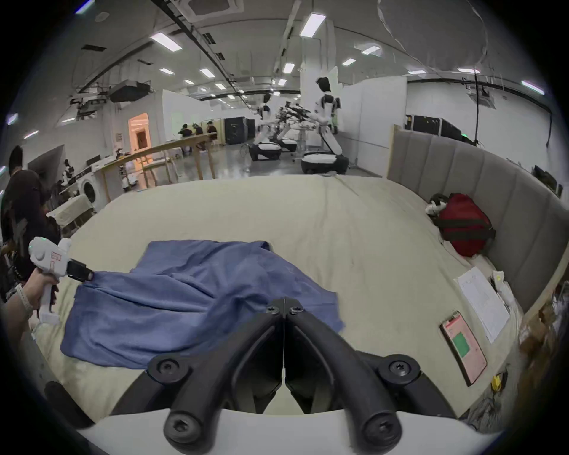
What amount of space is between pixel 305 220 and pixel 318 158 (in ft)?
6.65

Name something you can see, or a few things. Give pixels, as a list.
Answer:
- red bag [461, 224]
- phone [463, 344]
- grey padded headboard [493, 184]

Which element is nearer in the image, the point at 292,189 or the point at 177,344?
the point at 177,344

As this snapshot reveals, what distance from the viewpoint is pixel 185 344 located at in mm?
190

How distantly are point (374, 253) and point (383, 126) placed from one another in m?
2.74

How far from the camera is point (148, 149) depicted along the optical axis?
4.301ft

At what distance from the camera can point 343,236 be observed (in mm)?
445

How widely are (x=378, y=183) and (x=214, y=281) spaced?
3.158 ft

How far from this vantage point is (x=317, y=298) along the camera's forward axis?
0.880 feet

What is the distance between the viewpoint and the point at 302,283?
28.5cm

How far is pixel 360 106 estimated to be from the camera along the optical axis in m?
2.38

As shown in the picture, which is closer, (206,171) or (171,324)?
(171,324)

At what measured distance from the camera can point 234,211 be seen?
0.57 meters

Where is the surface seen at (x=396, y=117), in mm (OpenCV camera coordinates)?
(1655, -1630, 1763)

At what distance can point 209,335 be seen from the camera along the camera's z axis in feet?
0.69

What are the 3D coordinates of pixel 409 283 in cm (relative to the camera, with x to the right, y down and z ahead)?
(27.6, 12.3, 29.3)

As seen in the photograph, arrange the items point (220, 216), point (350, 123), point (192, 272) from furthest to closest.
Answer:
point (350, 123)
point (220, 216)
point (192, 272)

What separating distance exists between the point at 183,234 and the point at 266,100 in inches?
146.95
